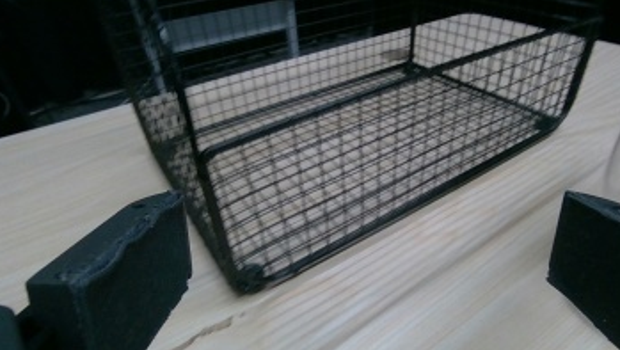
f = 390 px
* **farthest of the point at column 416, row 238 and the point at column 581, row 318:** The point at column 416, row 238.
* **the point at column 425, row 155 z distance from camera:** 0.328 m.
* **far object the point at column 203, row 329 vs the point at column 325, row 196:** The point at column 325, row 196.
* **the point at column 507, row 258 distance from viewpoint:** 0.233 m.
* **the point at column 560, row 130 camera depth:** 0.344 m.
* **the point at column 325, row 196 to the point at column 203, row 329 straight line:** 0.127 m.
